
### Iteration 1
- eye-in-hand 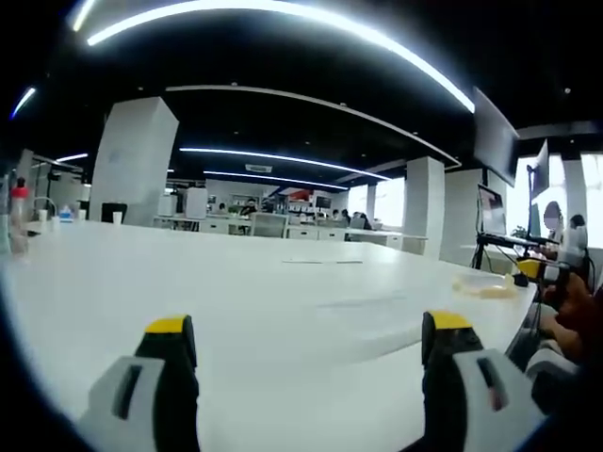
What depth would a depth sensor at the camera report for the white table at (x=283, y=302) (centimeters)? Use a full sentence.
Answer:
The distance between the lens and the white table at (x=283, y=302) is 31cm.
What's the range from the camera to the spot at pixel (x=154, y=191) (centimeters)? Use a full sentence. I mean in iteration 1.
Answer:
The distance between the lens and the spot at pixel (x=154, y=191) is 252cm.
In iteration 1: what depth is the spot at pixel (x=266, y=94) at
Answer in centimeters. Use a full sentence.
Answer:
The spot at pixel (x=266, y=94) has a depth from the camera of 250cm.

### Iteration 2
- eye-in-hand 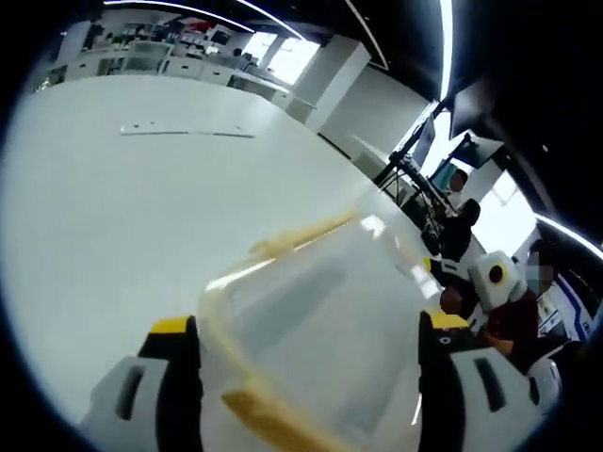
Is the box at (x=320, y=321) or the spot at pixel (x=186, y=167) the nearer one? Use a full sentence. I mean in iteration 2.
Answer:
In the comparison between the box at (x=320, y=321) and the spot at pixel (x=186, y=167), the closer to the camera is the box at (x=320, y=321).
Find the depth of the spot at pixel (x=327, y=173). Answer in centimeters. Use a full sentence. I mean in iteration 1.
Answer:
The z-distance from the camera to the spot at pixel (x=327, y=173) is 550cm.
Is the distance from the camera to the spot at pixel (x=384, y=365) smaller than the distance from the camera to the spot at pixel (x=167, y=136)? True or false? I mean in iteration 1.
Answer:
True.
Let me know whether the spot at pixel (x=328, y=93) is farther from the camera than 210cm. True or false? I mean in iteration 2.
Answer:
True.
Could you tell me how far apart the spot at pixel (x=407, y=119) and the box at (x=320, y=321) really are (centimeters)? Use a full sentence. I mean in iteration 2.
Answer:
The estimated distance from the box at (x=320, y=321) to the spot at pixel (x=407, y=119) is 504cm.
